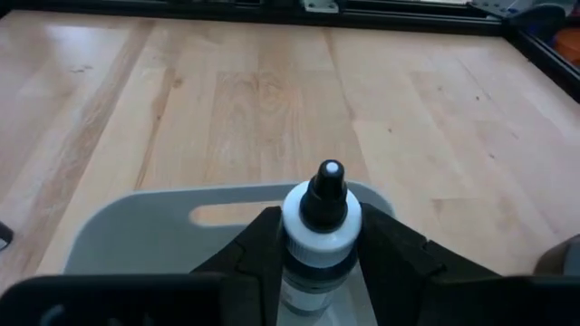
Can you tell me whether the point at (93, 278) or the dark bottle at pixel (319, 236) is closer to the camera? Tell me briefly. Going with the point at (93, 278).
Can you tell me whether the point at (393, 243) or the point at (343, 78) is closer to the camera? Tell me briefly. Going with the point at (393, 243).
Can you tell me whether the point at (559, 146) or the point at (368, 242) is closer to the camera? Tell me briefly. Going with the point at (368, 242).
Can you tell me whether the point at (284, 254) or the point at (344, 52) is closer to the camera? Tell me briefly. Going with the point at (284, 254).
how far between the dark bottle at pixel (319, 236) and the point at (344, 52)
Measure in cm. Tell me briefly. It comes to 35.5 centimetres.
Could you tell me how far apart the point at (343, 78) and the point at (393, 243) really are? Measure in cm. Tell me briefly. They're about 30.8 centimetres apart.
